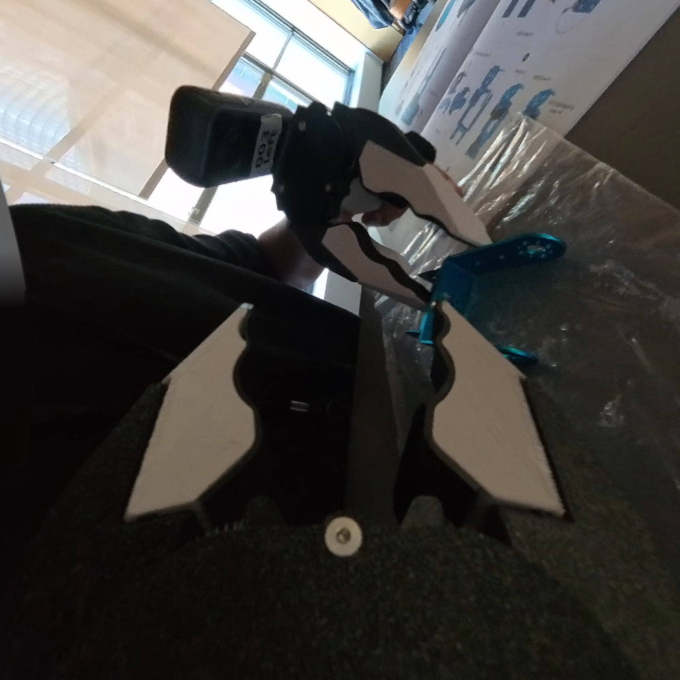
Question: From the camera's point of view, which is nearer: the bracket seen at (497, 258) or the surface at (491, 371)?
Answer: The surface at (491, 371), I think.

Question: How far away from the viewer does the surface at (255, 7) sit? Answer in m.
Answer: The depth is 3.612 m.

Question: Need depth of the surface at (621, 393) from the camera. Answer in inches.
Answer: The depth is 4.5 in.

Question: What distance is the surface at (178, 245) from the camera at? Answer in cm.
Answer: Around 33.7 cm.

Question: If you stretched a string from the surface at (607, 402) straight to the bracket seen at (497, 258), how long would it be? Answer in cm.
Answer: About 8.9 cm, straight-line.

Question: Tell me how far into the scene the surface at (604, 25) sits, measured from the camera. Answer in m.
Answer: Estimated at 0.171 m.

